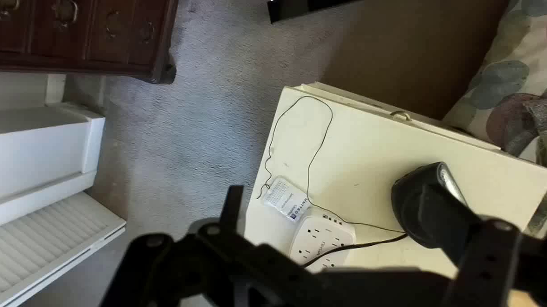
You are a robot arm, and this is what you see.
A string stretched from the flat white printed packet @ (x=287, y=199) to point (x=64, y=290) would measure 6 ft.
Between point (x=86, y=269) and the white outlet box @ (x=320, y=239), the distance is 5 ft.
The depth of point (x=194, y=209) is 5 ft.
The actual distance between point (x=203, y=101) and the white nightstand @ (x=365, y=145) is close to 3 ft.
The flat white printed packet @ (x=287, y=199) has a depth from the camera of 2 ft.
The distance from point (x=131, y=214) to point (x=349, y=162) is 4 ft.
